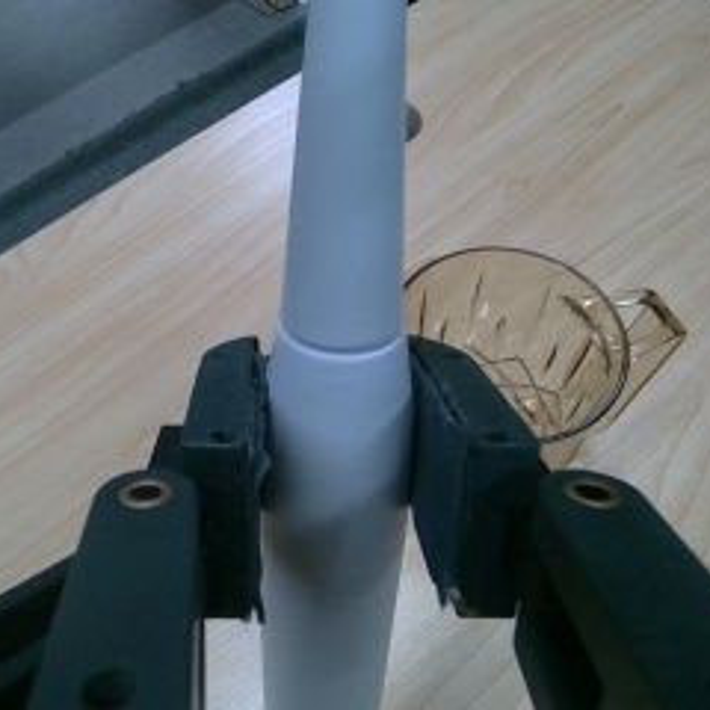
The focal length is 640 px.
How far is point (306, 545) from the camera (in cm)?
9.9
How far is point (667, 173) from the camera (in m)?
0.370
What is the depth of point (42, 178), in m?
1.341
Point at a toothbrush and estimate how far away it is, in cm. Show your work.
Location: (335, 386)
Endpoints: (274, 352), (407, 357)
Span in pixels = √((407 − 274)² + (357 − 352)²) = 133 px
Actual span ≈ 1.9 cm
Distance = focal length × actual span ÷ span in pixels = 640 × 1.9 ÷ 133 = 9.1 cm
